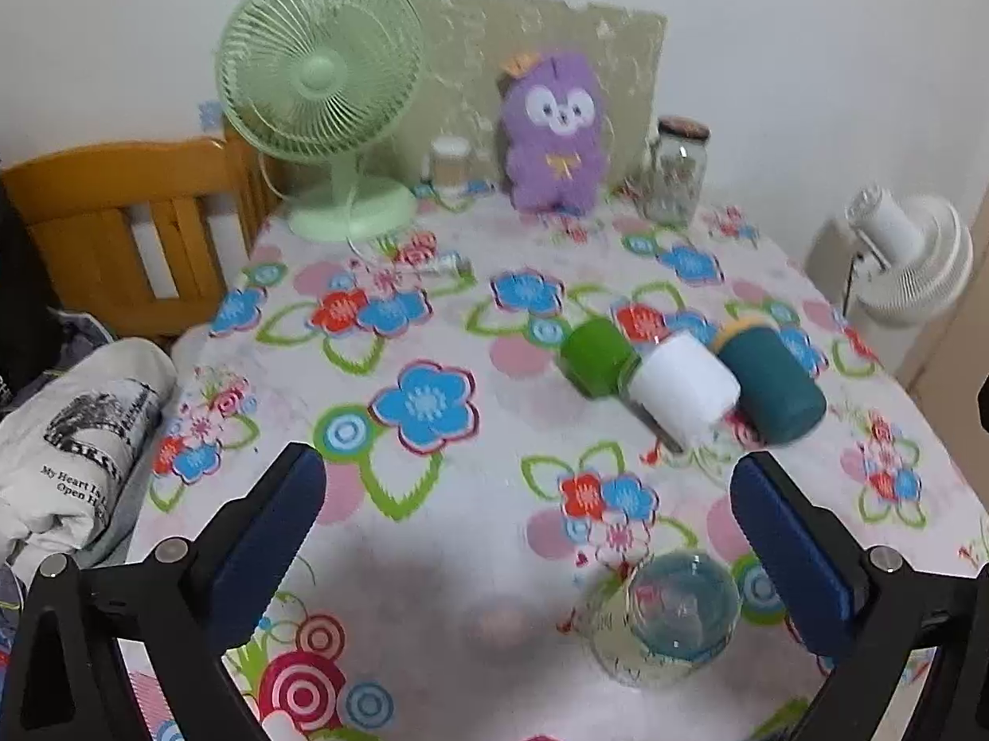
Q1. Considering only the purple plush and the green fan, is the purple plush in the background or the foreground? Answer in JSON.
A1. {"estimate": "the background"}

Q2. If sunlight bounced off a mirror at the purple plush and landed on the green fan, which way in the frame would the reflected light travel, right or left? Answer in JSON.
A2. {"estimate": "left"}

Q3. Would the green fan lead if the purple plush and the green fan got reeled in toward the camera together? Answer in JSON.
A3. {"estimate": "yes"}

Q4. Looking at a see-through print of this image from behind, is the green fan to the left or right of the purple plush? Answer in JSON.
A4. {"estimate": "right"}

